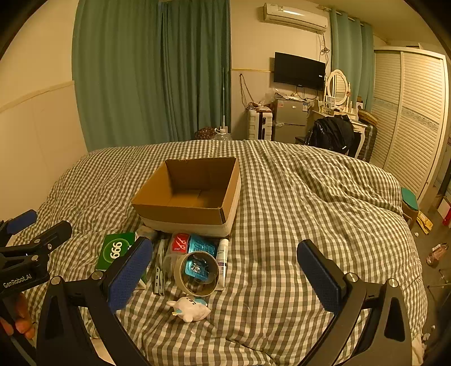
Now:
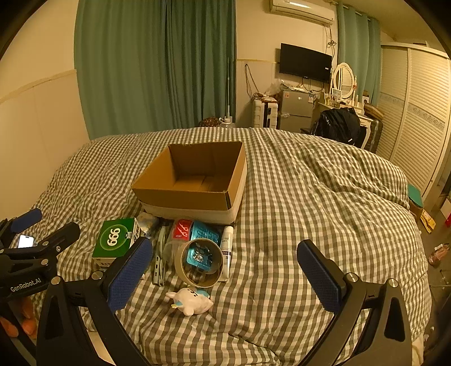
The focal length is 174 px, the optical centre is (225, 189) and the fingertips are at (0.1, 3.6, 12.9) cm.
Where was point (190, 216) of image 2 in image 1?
[187, 230]
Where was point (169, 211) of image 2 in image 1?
[167, 225]
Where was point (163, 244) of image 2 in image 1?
[163, 257]
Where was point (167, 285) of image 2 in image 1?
[167, 294]
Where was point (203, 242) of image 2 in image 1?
[200, 254]
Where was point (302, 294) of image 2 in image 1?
[294, 301]
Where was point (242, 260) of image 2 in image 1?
[237, 270]
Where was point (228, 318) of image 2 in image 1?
[225, 324]
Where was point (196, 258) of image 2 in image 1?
[194, 269]
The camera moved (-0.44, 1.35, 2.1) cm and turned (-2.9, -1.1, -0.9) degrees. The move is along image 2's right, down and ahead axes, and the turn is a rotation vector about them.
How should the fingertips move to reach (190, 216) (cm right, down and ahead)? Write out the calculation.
Same point in image 1: (187, 230)
Lens distortion: small
Without the rotation = (187, 230) rotated by (2.9, 1.1, 0.9) degrees = (190, 220)
Shift in y = 220 - 216 = 4 px, too small to triangulate
Depth by eye: about 34.2 cm
Right of the camera: about -7.0 cm
Down from the camera: about 5.5 cm
Offset = (right, down, depth) - fingertips = (-7.0, 5.5, 34.2) - (0.1, 3.6, 12.9) = (-7.1, 1.9, 21.3) cm
If I closed now, would that point be between the fingertips? no
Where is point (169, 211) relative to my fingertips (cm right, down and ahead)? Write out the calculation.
Same point in image 1: (167, 225)
Lens distortion: small
Without the rotation = (167, 225) rotated by (2.9, 1.1, 0.9) degrees = (171, 215)
Shift in y = 215 - 211 = 4 px, too small to triangulate
Depth by eye: about 34.9 cm
Right of the camera: about -11.8 cm
Down from the camera: about 4.7 cm
Offset = (right, down, depth) - fingertips = (-11.8, 4.7, 34.9) - (0.1, 3.6, 12.9) = (-11.9, 1.1, 22.0) cm
If I closed now, would that point be between the fingertips? no
